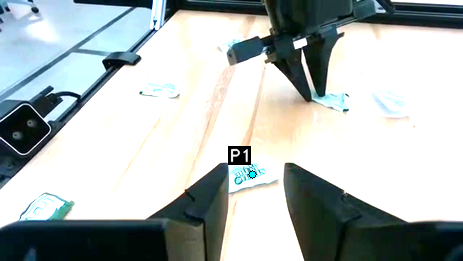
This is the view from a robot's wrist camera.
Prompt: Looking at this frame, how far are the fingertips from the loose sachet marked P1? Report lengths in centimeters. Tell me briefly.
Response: My estimate: 12.7cm.

